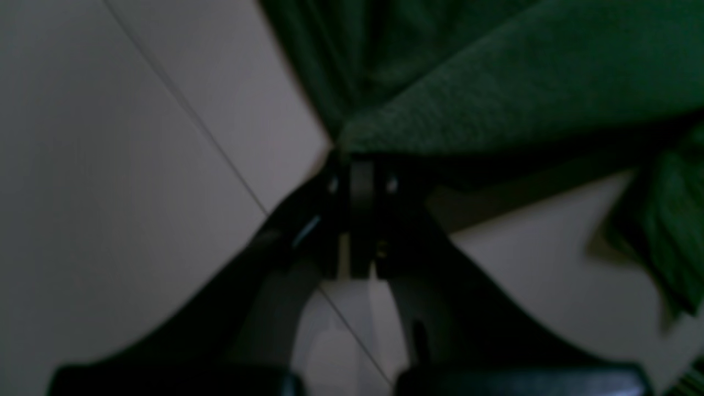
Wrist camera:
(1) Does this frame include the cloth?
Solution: Yes.
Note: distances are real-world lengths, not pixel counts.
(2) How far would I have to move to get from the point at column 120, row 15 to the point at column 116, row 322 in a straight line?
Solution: 156 millimetres.
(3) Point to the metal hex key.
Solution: I can't find the metal hex key in this picture.
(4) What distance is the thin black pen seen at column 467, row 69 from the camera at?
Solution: The camera can't see the thin black pen from here.
